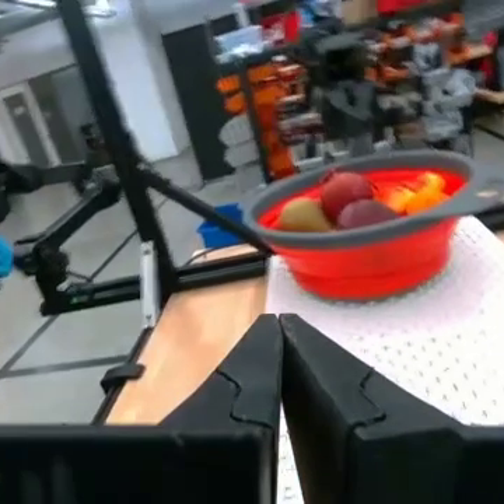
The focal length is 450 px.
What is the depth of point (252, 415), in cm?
6.0
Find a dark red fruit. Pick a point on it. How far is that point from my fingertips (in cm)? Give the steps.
Where the fingertips would meet: at (276, 333), depth ≈ 10.9 cm
Dark red fruit: at (364, 212), depth ≈ 33.0 cm
Forward = object depth - fingertip depth = 33.0 - 10.9 = 22.1 cm
Right of the fingertips ≈ 8.6 cm
Down from the fingertips ≈ -5.1 cm
Distance = sqrt(forward^2 + right^2 + down^2) = sqrt(22.1^2 + 8.6^2 + (-5.1)^2) = 24.3 cm
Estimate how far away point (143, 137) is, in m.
5.599
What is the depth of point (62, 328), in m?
3.023
